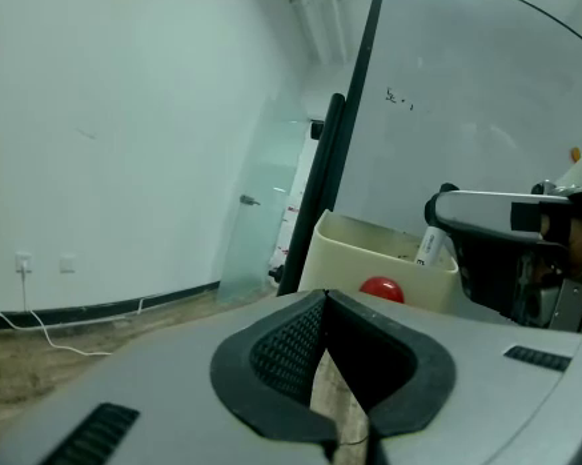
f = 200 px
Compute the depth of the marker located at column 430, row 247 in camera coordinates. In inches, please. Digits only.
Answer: 5.2
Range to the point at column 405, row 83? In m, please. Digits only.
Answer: 0.215
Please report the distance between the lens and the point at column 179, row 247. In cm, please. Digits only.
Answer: 162.0
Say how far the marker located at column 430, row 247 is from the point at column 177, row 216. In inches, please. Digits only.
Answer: 67.2
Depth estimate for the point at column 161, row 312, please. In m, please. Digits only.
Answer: 1.552
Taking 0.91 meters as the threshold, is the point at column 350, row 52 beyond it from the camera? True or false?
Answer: true
